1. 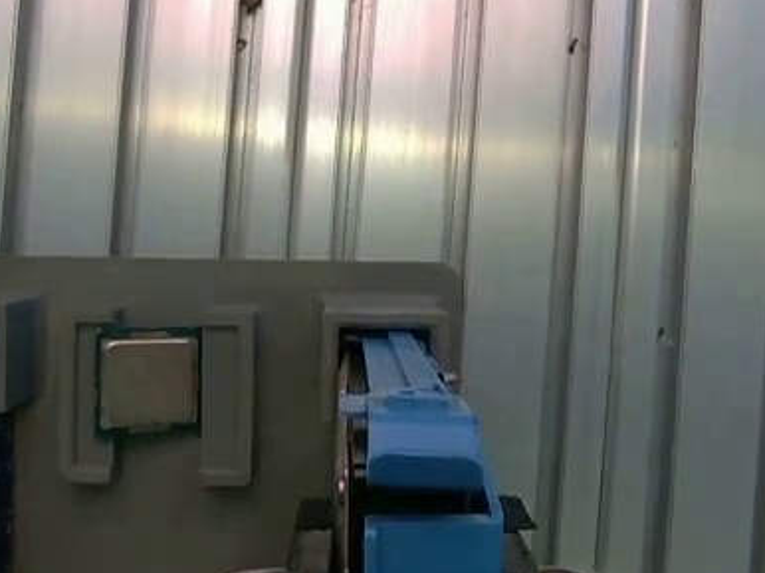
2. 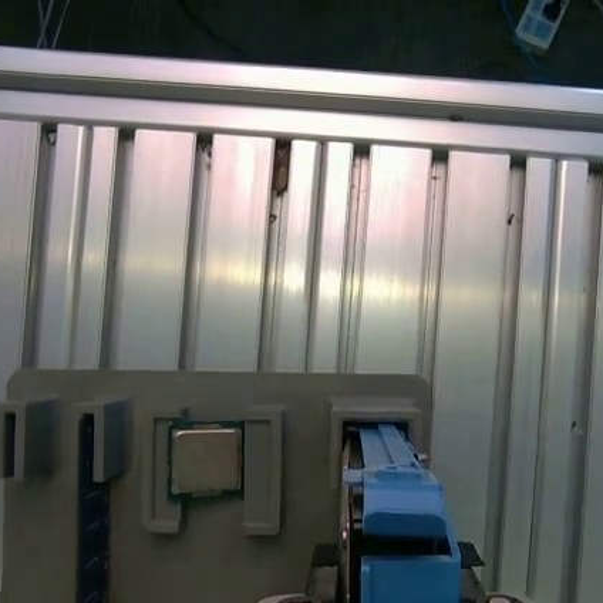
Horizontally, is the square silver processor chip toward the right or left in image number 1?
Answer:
Left.
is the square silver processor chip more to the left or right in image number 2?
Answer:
Left.
